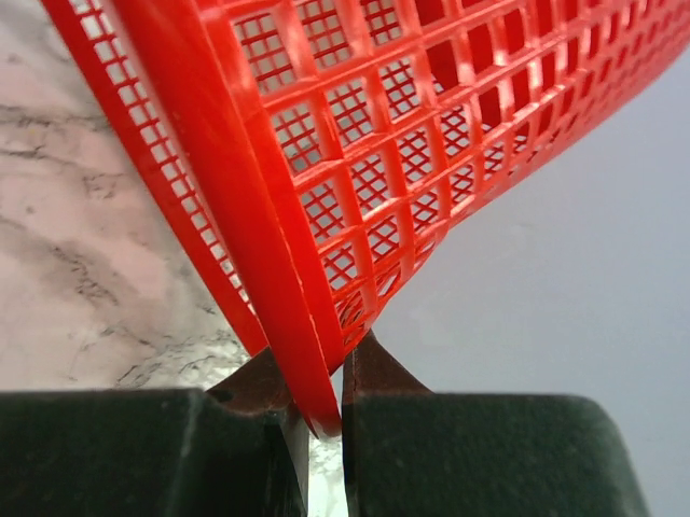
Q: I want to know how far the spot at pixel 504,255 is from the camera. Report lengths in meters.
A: It's about 0.365 meters away.
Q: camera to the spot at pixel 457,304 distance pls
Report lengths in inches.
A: Somewhere near 14.9 inches.
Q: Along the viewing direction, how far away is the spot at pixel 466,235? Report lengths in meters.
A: Its depth is about 0.378 meters.
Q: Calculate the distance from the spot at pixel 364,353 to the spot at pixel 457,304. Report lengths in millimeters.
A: I'd say 298 millimeters.
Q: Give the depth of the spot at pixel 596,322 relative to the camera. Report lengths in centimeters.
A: Around 33.6 centimeters.
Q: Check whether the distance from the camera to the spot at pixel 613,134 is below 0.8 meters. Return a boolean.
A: True
